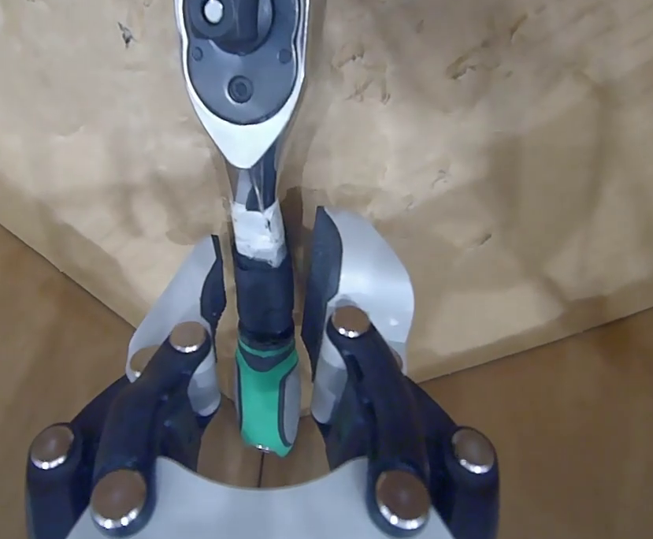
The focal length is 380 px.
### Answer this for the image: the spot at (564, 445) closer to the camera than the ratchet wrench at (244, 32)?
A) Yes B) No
B) No

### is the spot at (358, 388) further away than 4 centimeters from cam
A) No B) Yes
B) Yes

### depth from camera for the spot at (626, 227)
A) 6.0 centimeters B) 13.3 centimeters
B) 13.3 centimeters

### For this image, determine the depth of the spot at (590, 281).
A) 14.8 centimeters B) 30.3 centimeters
A) 14.8 centimeters

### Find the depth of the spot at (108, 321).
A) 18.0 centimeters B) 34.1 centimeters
A) 18.0 centimeters

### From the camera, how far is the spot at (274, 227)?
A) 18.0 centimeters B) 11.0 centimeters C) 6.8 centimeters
B) 11.0 centimeters

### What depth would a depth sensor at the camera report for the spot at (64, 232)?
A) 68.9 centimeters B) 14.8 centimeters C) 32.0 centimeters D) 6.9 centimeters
B) 14.8 centimeters

